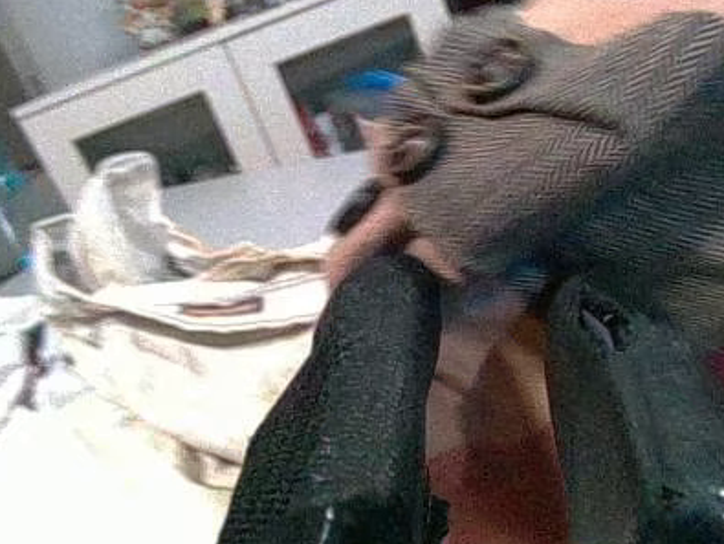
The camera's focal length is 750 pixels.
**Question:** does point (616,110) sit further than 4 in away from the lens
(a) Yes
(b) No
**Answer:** b

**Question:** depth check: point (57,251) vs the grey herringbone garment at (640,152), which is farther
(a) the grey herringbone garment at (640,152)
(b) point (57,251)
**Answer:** b

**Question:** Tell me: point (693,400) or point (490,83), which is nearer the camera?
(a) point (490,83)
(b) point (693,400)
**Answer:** b

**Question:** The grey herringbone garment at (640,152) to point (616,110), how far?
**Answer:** 0.2 in.

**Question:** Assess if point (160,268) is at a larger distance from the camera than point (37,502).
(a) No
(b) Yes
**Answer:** b

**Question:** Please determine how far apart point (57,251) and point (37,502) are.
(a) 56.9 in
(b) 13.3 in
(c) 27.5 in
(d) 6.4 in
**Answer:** d

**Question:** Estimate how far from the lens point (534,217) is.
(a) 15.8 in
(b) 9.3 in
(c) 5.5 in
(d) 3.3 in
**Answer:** d

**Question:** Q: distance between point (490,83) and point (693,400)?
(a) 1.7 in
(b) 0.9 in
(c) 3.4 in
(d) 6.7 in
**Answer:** a

